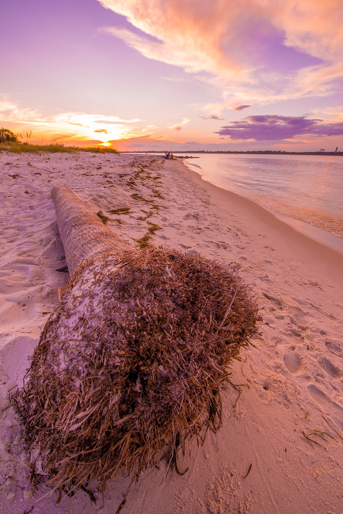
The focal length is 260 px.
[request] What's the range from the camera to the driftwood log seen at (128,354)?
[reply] Roughly 712 mm from the viewpoint.
